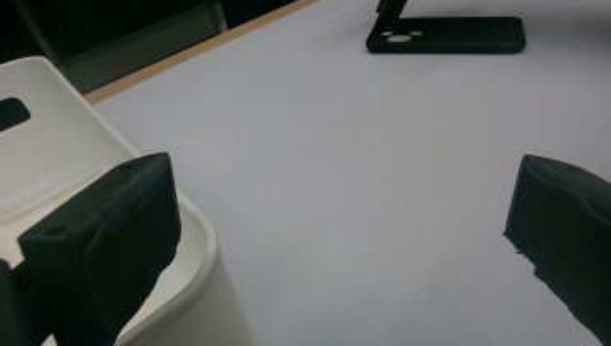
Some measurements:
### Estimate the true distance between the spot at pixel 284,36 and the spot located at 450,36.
8.7 inches or so.

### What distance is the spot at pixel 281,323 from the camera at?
I'd estimate 7.3 inches.

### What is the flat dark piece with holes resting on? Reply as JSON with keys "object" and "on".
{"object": "flat dark piece with holes", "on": "table"}

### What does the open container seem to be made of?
It seems to be made of plastic.

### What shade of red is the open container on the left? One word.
White

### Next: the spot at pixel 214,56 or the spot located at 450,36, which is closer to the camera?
It's the spot located at 450,36.

